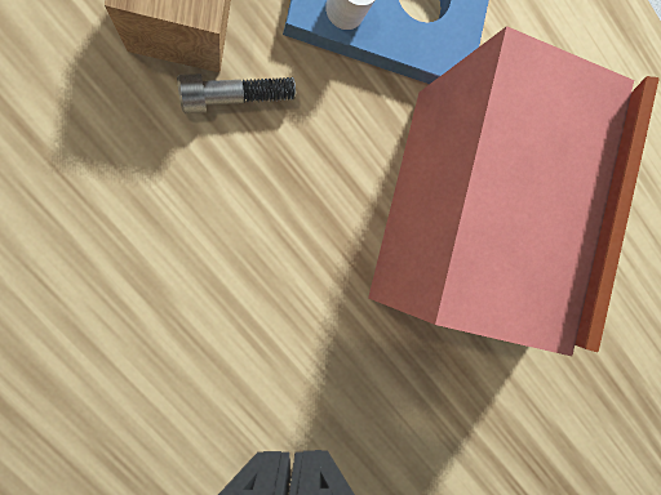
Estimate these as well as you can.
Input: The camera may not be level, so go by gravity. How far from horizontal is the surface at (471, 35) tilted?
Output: 0 deg.
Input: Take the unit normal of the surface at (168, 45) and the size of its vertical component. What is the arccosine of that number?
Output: 90 deg.
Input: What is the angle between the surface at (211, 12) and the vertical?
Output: 90 deg.
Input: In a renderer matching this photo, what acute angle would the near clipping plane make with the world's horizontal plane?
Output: 14 deg.
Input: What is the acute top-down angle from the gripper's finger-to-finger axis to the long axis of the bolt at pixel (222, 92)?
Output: 6 deg.
